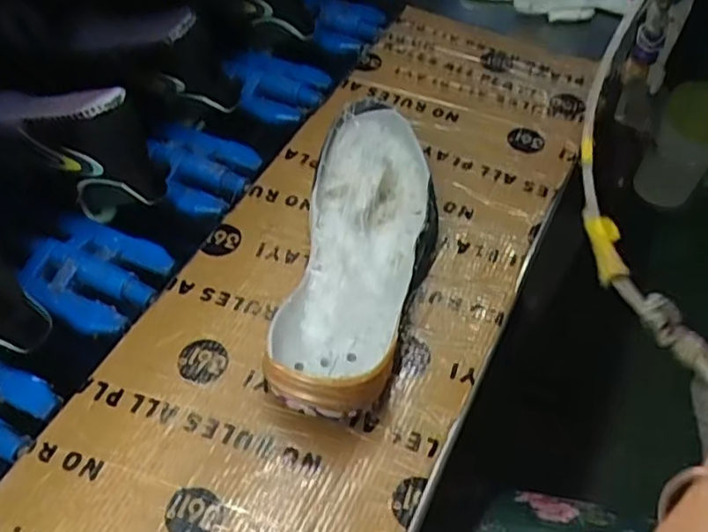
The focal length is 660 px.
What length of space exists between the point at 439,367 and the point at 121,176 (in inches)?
11.72

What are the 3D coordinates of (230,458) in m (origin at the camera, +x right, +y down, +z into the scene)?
(-0.077, 0.120, 0.412)

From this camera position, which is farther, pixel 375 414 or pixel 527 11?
pixel 527 11

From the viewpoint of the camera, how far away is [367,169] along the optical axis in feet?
1.623

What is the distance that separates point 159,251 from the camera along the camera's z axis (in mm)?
555

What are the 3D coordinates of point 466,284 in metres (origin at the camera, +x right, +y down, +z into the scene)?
(0.085, 0.014, 0.499)

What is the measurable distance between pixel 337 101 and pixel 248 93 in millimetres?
105

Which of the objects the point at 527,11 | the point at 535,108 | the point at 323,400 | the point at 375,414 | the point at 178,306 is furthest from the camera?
the point at 527,11

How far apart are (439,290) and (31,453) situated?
29.6cm

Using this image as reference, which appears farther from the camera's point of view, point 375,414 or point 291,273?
point 291,273

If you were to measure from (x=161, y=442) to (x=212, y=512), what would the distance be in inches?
2.22

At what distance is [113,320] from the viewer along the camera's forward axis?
51.5 cm

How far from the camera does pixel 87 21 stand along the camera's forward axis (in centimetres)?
64.5

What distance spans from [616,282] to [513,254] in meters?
0.108

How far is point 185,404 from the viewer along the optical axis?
43.2 cm

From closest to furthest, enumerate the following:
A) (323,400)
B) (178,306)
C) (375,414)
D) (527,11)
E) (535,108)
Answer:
(323,400)
(375,414)
(178,306)
(535,108)
(527,11)

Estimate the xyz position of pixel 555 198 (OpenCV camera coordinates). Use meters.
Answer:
(0.173, -0.058, 0.567)

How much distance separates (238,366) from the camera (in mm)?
451

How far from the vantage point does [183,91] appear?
614 mm

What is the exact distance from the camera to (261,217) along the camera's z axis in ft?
1.763

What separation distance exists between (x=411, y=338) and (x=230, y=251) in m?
0.158

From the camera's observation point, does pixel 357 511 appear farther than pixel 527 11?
No

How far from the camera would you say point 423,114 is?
0.627m
